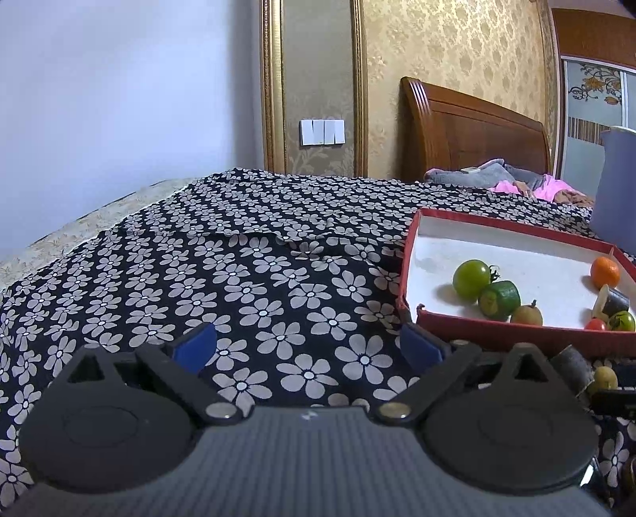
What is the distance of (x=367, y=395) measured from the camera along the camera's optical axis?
15.7 centimetres

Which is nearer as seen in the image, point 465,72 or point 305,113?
point 305,113

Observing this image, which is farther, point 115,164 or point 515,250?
point 115,164

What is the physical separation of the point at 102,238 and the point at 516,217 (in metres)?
0.69

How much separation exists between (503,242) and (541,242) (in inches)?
2.27

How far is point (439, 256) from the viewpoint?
0.972 feet

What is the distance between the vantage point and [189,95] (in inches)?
31.04

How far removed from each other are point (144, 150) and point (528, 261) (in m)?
0.95

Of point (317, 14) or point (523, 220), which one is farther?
point (317, 14)

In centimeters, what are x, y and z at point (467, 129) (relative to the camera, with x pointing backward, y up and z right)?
(-122.7, 61.4, 78.8)

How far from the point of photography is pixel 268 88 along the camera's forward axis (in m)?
0.82

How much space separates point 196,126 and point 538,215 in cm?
95.9

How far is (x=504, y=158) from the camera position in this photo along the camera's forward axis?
142.8 cm

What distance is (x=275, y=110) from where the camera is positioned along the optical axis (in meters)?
0.85

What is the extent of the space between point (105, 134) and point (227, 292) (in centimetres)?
76.1

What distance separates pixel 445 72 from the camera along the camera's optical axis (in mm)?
1164

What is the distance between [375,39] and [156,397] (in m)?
1.30

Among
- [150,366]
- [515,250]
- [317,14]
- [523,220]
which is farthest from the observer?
[317,14]

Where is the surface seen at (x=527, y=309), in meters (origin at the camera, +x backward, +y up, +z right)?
(-0.176, -0.042, 0.165)

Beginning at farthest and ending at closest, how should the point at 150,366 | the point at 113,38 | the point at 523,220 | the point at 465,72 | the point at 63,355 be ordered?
the point at 465,72 → the point at 113,38 → the point at 523,220 → the point at 63,355 → the point at 150,366

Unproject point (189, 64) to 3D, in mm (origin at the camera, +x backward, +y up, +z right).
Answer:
(-745, 601, -378)

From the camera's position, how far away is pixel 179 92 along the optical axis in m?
0.77

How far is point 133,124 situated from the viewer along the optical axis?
713 millimetres
